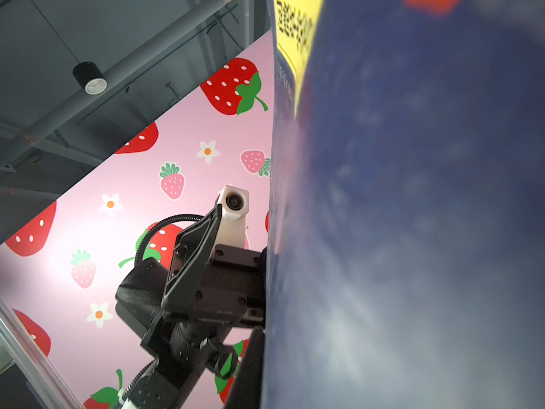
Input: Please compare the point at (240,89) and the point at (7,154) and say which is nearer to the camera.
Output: point at (240,89)
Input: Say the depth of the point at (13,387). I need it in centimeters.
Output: 76.7
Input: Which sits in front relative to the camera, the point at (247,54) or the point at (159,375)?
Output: point at (159,375)
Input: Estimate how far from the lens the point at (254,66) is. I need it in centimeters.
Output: 78.6
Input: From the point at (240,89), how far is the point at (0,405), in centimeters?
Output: 99.9
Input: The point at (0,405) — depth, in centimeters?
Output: 73.8
